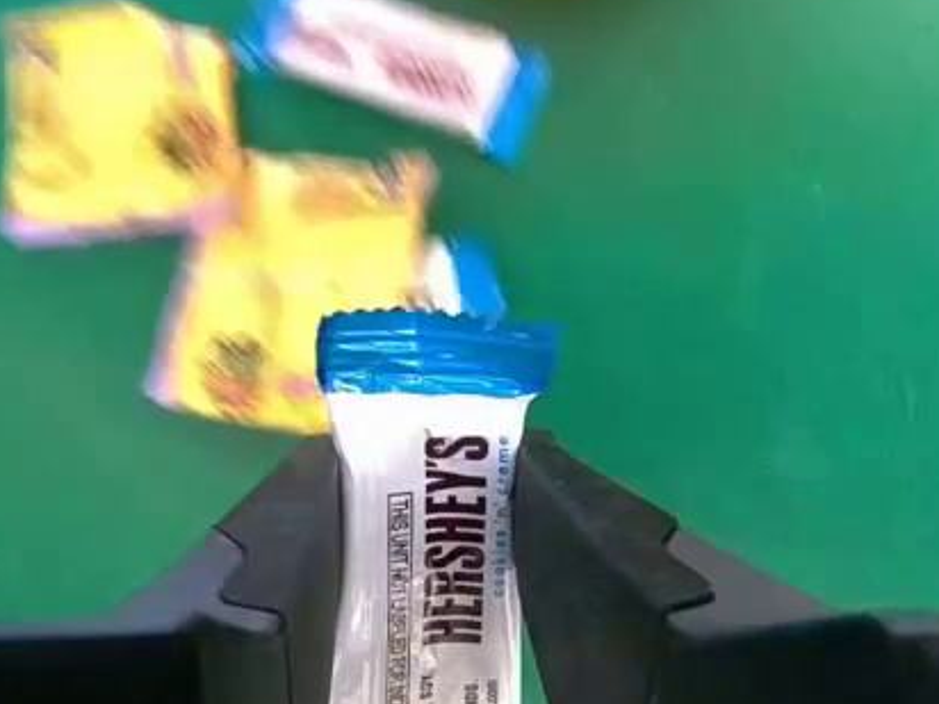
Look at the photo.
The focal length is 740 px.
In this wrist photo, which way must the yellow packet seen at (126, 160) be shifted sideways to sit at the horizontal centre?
right
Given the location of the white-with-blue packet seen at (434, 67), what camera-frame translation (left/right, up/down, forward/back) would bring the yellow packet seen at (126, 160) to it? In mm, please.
98 millimetres right / 26 millimetres up / 12 millimetres back
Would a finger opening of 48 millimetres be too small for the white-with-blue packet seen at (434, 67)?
nope
